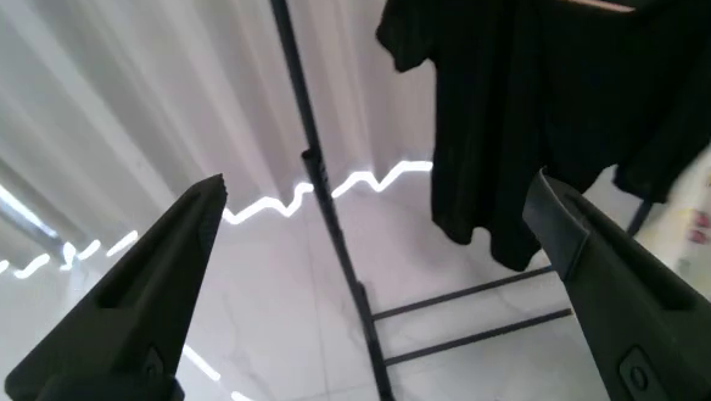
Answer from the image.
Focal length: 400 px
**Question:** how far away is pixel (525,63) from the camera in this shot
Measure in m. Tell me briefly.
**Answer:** The range from the camera to pixel (525,63) is 0.609 m.

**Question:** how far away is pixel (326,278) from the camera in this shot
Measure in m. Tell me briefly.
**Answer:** The range from the camera to pixel (326,278) is 1.343 m.

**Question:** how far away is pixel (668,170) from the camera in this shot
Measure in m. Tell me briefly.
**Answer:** The range from the camera to pixel (668,170) is 0.574 m.

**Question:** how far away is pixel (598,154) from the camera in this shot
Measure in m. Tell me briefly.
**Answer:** The range from the camera to pixel (598,154) is 0.631 m.

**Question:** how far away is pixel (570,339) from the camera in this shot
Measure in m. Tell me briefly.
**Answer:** The range from the camera to pixel (570,339) is 1.133 m.

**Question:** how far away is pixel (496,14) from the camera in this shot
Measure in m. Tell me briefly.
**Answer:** The range from the camera to pixel (496,14) is 0.584 m.

